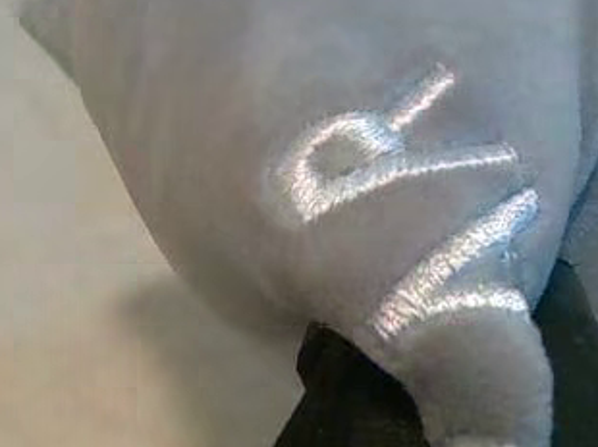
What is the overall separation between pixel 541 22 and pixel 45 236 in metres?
0.405

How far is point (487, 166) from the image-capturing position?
72 millimetres

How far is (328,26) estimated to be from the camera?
0.309ft

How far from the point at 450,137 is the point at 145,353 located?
318mm

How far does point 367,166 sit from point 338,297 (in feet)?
0.043

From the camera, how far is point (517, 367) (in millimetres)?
59

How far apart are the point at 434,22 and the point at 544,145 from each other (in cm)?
2.2

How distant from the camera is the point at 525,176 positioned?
0.243 ft

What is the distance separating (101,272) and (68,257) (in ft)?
0.089

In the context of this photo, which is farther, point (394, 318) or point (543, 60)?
point (543, 60)

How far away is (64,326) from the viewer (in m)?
0.399

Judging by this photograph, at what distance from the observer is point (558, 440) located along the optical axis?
58 mm

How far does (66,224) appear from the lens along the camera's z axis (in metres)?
0.471

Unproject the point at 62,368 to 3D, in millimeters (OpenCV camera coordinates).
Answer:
(-106, 66, 375)

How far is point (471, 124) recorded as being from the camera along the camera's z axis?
3.06 inches

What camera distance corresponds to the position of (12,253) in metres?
0.455

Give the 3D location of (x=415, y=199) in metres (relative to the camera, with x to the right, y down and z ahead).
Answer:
(0.010, -0.002, 0.069)

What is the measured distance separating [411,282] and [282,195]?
0.058 ft

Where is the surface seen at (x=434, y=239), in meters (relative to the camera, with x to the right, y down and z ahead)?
(0.011, 0.001, 0.066)
